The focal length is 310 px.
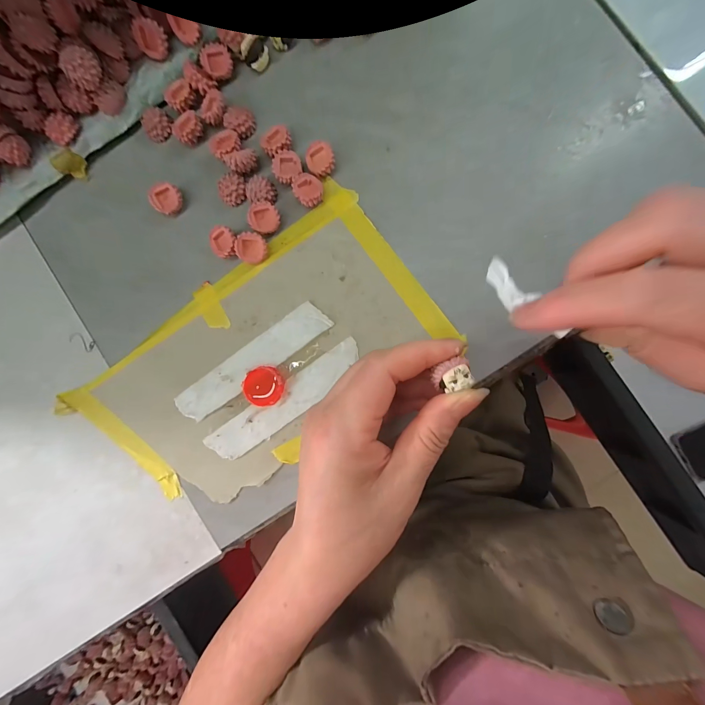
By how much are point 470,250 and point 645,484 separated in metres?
0.48

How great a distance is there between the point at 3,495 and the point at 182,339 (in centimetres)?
18.2

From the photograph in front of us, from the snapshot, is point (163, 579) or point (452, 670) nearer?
point (452, 670)

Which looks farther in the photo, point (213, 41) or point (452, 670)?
point (213, 41)

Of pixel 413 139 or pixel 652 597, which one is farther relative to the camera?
pixel 413 139

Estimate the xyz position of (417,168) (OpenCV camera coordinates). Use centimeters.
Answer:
(4.2, -12.0, 20.1)

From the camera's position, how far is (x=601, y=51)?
0.625 feet

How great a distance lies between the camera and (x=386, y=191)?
0.20 m

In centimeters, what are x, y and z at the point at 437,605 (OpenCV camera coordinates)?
(4.0, 12.1, 14.7)

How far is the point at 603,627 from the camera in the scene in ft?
0.44

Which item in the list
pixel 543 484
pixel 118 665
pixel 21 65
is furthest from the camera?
pixel 118 665

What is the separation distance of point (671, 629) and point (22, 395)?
405 mm

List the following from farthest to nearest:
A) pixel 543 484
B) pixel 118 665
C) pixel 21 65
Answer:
pixel 118 665
pixel 543 484
pixel 21 65

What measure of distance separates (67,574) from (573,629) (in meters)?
0.32

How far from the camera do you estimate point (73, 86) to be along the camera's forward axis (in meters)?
0.19

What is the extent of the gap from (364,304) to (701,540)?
0.52 meters

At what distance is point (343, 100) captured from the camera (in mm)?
209

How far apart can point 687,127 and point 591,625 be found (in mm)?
277

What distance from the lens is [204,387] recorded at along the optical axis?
0.21 m

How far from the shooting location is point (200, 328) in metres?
0.21

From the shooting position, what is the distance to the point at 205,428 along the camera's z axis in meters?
0.21

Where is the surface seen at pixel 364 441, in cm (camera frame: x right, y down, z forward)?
(0.5, 3.9, 13.7)

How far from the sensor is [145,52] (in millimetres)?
203
